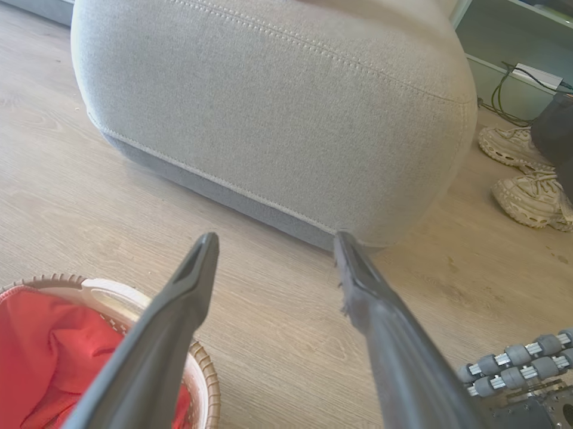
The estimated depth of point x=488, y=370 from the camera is 33.6cm.
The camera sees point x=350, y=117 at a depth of 33.2cm.
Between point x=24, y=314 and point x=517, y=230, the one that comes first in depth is point x=24, y=314.
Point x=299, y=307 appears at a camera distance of 48.4cm.
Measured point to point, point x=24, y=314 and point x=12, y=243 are 26.4cm apart.
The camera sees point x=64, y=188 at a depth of 52.3cm.
